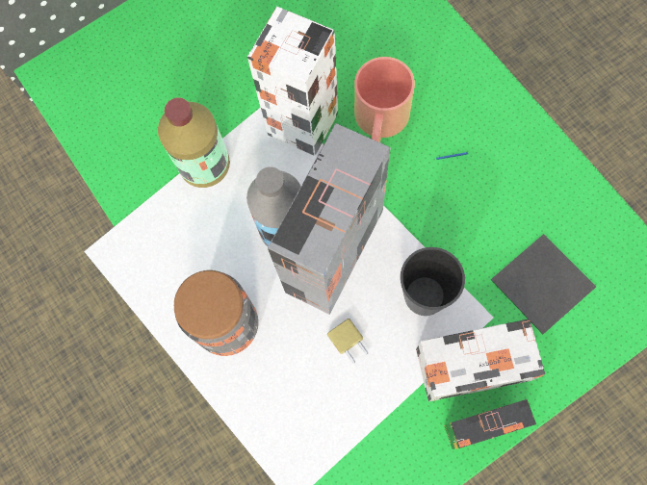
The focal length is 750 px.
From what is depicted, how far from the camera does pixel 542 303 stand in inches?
36.41

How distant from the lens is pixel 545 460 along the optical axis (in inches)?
65.02

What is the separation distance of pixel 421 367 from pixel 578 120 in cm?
119.5

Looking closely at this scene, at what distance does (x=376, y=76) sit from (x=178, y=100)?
0.277 m

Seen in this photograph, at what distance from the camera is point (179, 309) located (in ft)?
2.652

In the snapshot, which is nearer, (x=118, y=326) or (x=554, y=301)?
(x=554, y=301)

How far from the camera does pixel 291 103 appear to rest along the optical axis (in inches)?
34.19

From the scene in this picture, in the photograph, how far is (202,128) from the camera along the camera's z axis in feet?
2.858

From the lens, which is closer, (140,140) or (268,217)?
(268,217)

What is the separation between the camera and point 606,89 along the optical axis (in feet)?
6.219

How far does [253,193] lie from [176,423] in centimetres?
102.2

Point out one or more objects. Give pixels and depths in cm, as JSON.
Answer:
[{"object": "tile", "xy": [543, 284], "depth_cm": 93.2}, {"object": "cup", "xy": [431, 280], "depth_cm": 93.5}, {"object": "box", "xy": [296, 79], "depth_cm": 80.3}]

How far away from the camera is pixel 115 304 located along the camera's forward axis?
1.786 meters

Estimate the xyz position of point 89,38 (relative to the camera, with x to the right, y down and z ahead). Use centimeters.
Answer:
(-33.5, -29.1, 105.9)

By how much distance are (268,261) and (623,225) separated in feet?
1.481

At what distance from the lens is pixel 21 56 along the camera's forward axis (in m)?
1.036

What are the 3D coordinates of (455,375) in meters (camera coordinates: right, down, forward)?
(0.147, 0.149, 0.836)
